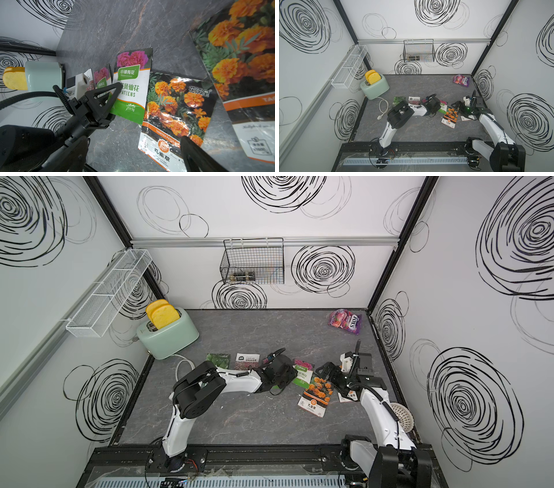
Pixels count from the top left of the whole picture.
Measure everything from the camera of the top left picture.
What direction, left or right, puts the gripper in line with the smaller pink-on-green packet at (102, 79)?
left
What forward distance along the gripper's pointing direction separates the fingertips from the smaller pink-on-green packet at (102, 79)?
8.9 in
